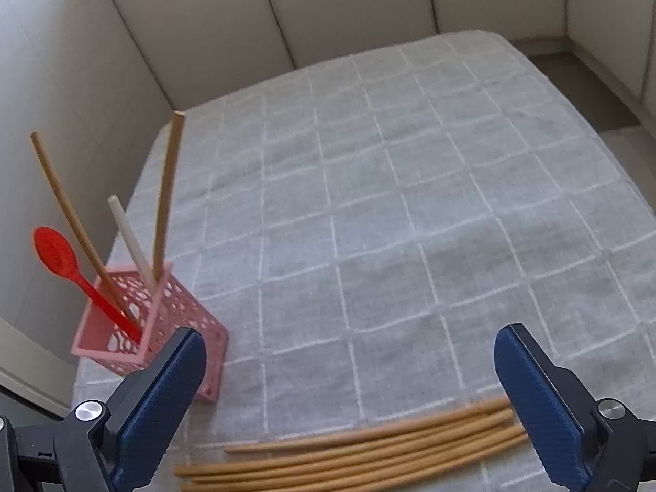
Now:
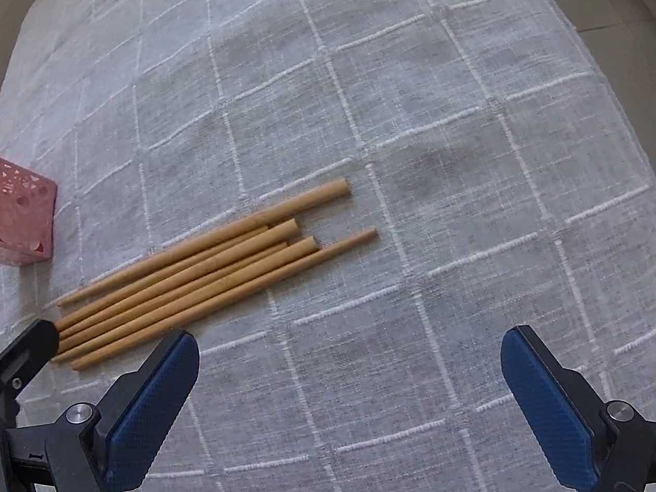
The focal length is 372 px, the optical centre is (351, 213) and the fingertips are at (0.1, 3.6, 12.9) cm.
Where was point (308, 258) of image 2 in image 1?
[518, 439]
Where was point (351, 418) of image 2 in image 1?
out of view
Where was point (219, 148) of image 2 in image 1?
[437, 346]
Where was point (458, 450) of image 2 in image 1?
out of view
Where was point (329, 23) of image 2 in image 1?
[527, 254]
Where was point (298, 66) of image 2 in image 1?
[506, 288]
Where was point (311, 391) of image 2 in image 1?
out of view
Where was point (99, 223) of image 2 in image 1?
[294, 387]
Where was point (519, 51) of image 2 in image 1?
[655, 286]
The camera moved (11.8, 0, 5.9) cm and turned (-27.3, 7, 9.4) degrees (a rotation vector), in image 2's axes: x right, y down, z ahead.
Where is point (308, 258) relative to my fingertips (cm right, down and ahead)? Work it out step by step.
Same point in image 1: (518, 439)
Lens distortion: too large to triangulate
Depth ≈ 18.4 cm
Right of the camera = (x - centre x) * depth / focal length = (308 - 351) * 18.4 / 372 = -2.1 cm
Down from the camera = (y - centre y) * depth / focal length = (258 - 213) * 18.4 / 372 = 2.2 cm
Offset = (right, down, depth) - fingertips = (-2.1, 2.2, 18.4) - (0.1, 3.6, 12.9) = (-2.2, -1.4, 5.5) cm
Between the fingers? no
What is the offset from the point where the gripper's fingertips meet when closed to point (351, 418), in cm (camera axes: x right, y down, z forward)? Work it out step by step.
Same point in image 1: out of view, so can't triangulate
Depth ≈ 16.5 cm
Right of the camera ≈ 0.0 cm
Down from the camera ≈ 10.2 cm
Offset = (right, down, depth) - fingertips = (0.0, 10.2, 16.5) - (0.1, 3.6, 12.9) = (-0.1, 6.6, 3.6) cm
Between the fingers? no
